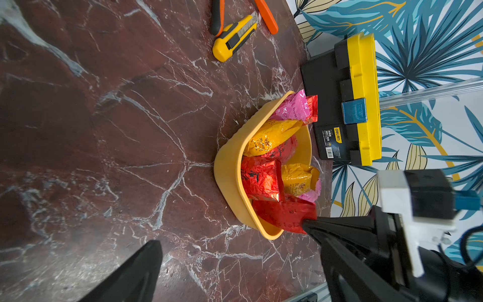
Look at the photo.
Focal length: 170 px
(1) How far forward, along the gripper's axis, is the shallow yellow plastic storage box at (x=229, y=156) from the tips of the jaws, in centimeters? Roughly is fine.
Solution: approximately 13 cm
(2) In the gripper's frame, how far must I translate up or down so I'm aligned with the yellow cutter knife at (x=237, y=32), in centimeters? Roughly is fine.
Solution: up 13 cm
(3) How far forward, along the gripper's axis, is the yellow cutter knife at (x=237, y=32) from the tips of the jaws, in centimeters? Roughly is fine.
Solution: approximately 28 cm
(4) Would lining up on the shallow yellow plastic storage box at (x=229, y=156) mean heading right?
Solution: nope
